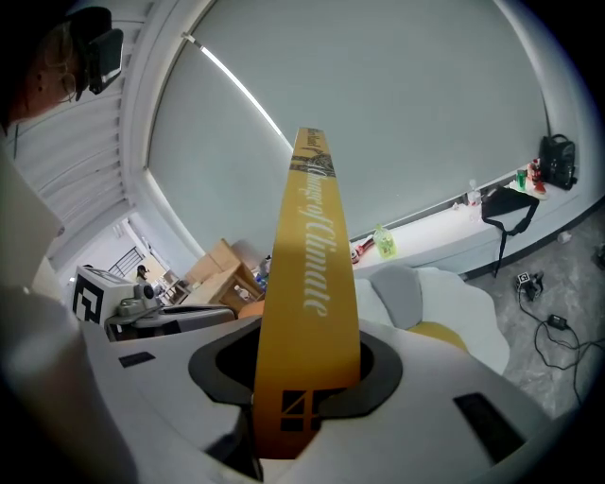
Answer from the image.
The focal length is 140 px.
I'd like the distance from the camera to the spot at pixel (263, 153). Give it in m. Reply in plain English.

The distance between the lens and the spot at pixel (263, 153) is 0.836 m.

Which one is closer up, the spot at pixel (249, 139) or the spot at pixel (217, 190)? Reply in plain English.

Comparing the spot at pixel (249, 139) with the spot at pixel (217, 190), the nearer to the camera is the spot at pixel (249, 139).

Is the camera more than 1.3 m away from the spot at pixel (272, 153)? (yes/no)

no

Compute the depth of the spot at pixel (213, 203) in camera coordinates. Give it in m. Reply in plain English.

The spot at pixel (213, 203) is at a depth of 1.196 m.

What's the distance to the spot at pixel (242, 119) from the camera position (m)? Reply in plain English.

The estimated depth of the spot at pixel (242, 119) from the camera is 0.725 m.

